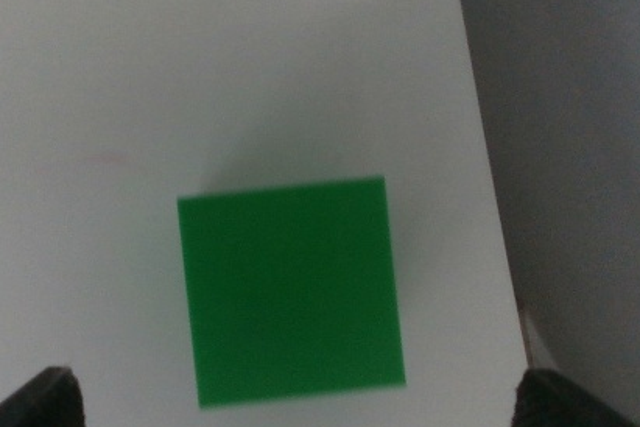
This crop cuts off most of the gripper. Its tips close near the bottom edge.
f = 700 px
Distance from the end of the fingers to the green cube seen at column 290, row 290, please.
Looks like 1.8 in.

